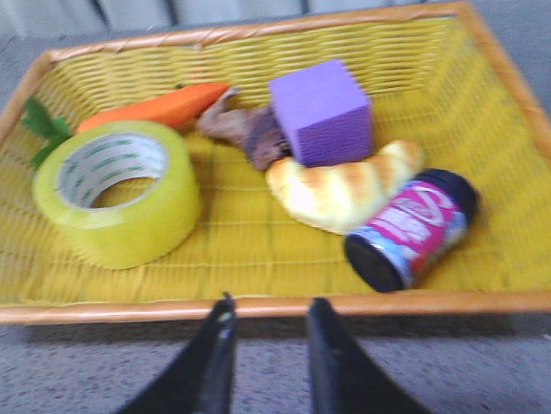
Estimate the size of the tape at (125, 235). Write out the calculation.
True span ≈ 10.1 cm
Opposite edges: (50, 220), (192, 169)
Apparent span = sqrt((192 - 50)^2 + (220 - 169)^2) = 151 px
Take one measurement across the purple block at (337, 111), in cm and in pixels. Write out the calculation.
True span ≈ 6.7 cm
Opposite edges: (283, 130), (370, 101)
Apparent span = sqrt((370 - 283)^2 + (130 - 101)^2) = 92 px
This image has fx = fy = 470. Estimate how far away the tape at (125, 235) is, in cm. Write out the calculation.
Depth = focal length * true span / apparent span = 470 * 10.1 / 151 = 31.4 cm
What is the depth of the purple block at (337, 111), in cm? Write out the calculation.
Depth = focal length * true span / apparent span = 470 * 6.7 / 92 = 34.2 cm
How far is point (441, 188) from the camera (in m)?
0.287
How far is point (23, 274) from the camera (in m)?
0.333
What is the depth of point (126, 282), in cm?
33.6
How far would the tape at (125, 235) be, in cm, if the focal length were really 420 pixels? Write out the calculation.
Depth = focal length * true span / apparent span = 420 * 10.1 / 151 = 28.1 cm
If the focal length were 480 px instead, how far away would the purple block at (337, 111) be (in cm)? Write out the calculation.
Depth = focal length * true span / apparent span = 480 * 6.7 / 92 = 35.0 cm
